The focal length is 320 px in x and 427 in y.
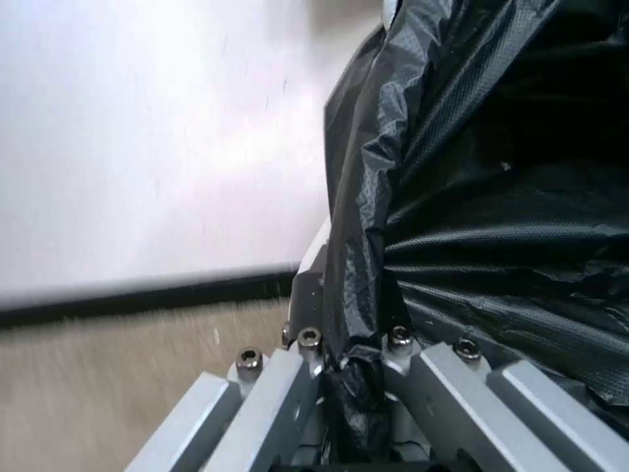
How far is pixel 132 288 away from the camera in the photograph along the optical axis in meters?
0.515

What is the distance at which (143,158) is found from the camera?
435 millimetres

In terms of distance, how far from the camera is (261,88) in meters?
0.431

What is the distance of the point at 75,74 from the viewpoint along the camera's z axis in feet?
1.237

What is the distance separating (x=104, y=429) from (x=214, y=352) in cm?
16.3

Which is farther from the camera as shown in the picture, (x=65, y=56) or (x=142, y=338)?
(x=142, y=338)

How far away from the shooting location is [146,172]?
1.455ft

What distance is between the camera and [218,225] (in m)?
0.503

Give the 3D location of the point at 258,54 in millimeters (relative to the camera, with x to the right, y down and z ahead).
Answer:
(-73, -181, 413)

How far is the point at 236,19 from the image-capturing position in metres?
0.391

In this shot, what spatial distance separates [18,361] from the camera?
1.607ft

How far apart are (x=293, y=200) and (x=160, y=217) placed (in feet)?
0.664

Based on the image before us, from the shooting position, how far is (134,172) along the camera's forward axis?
440 mm

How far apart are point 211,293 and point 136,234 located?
0.139m

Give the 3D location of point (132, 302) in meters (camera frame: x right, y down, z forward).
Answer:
(-0.302, 0.077, 0.523)

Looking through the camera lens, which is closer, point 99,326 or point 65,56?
point 65,56

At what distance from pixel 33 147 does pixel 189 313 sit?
273mm

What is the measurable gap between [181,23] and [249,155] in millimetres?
150

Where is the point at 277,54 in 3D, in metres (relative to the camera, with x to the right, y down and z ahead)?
(-0.049, -0.184, 0.417)

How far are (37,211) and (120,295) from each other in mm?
143
